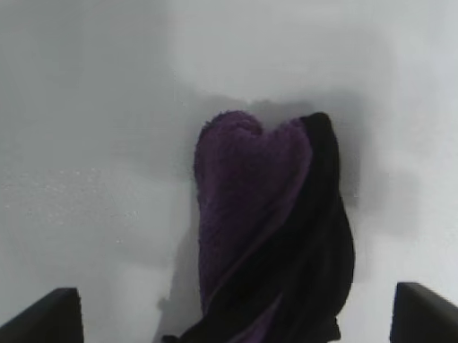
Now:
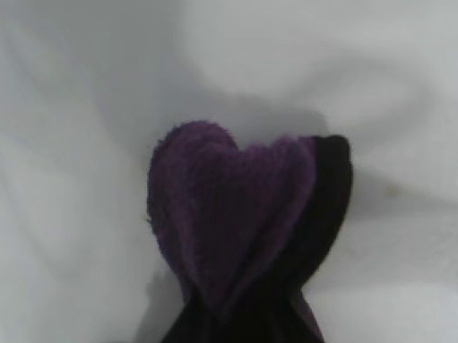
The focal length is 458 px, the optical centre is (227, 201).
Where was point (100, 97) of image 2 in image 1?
out of view
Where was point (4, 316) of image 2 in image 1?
out of view
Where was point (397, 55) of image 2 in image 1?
out of view
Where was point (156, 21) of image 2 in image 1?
out of view
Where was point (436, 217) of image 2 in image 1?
out of view
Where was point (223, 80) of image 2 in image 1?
out of view
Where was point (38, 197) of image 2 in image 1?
out of view
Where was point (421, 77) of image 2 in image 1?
out of view
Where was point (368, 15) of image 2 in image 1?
out of view
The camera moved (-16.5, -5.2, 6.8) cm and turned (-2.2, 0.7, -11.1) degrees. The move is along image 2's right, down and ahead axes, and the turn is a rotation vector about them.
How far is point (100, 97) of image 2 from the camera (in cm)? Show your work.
In image 1: out of view, so can't triangulate
Depth: about 14.2 cm
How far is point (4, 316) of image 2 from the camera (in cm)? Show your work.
In image 1: out of view, so can't triangulate
Depth: about 17.1 cm
